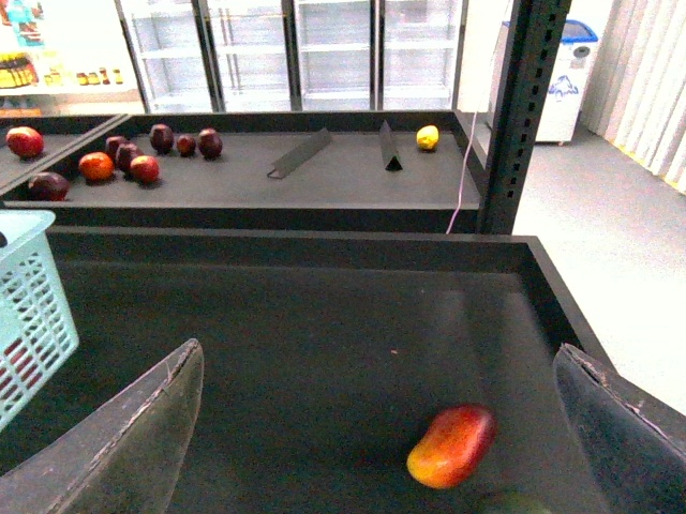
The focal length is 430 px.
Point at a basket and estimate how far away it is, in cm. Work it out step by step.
Position in the image: (33, 311)
Opposite edges: (39, 211), (39, 390)
Span in the image = 390 − 211 = 179 px
Real span ≈ 23.4 cm
Distance from the camera = focal length × real span / span in the image = 430 × 23.4 / 179 = 56.2 cm
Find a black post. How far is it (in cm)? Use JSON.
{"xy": [520, 107], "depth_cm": 66.5}
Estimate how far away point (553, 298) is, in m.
0.666
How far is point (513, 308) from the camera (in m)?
0.725
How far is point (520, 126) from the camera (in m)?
0.683
